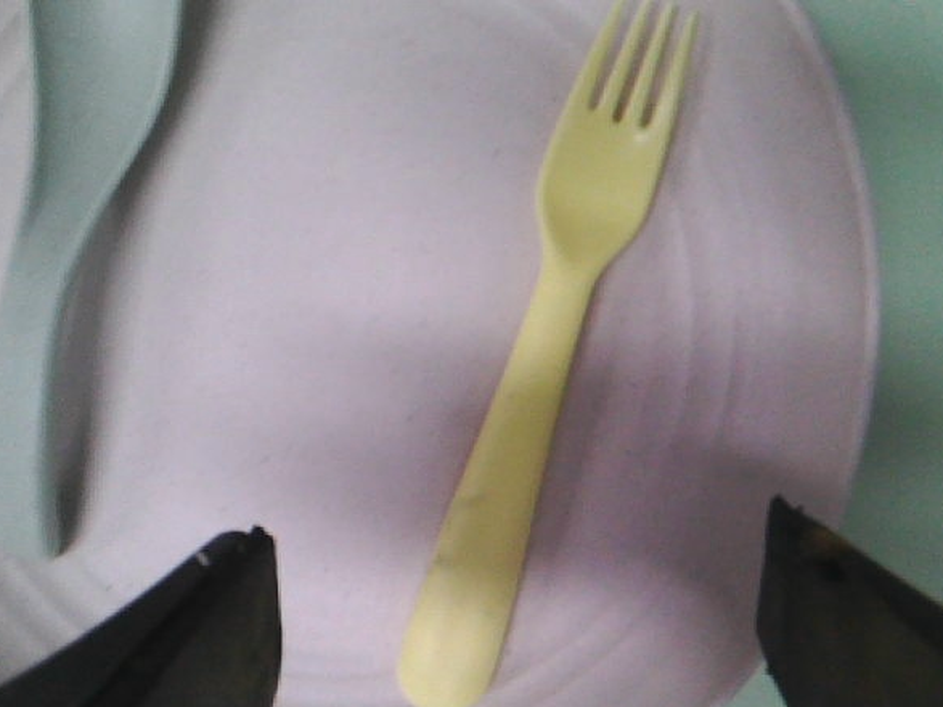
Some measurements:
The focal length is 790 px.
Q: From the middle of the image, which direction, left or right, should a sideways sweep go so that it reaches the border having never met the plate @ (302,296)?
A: Right
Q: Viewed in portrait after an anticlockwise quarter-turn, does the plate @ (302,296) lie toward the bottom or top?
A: Bottom
